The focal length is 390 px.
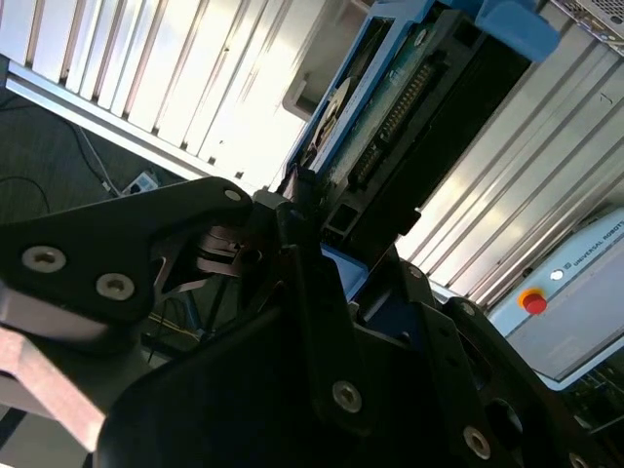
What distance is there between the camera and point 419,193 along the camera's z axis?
118 millimetres

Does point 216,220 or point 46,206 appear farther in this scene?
point 46,206

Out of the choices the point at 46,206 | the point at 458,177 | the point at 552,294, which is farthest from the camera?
the point at 46,206

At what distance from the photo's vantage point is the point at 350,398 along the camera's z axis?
2.76 inches

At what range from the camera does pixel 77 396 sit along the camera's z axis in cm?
6.3

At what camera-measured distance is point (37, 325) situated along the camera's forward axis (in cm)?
6.6

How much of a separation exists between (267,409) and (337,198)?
2.83 inches

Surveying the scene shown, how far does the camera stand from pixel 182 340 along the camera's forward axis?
173.8 cm

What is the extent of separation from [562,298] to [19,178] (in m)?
1.72

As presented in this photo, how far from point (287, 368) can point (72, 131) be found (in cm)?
155.5

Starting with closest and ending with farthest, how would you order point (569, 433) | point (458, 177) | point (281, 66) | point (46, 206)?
point (569, 433), point (281, 66), point (458, 177), point (46, 206)

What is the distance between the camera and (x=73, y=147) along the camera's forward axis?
136.6cm

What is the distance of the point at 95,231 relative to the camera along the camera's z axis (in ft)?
0.26

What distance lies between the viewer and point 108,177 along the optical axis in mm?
1420

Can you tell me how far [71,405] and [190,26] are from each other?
1.514 ft

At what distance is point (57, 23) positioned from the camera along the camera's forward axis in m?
0.43

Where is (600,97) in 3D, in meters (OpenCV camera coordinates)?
(0.348, -0.160, 0.459)

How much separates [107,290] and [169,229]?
2.4 centimetres

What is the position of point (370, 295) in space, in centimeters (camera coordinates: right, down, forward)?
(2.1, 2.3, 13.4)

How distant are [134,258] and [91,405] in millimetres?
28

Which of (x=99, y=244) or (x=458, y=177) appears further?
(x=458, y=177)

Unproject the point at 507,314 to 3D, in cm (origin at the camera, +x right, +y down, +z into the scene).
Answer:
(29.7, 12.6, 57.8)

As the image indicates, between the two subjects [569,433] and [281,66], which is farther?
[281,66]
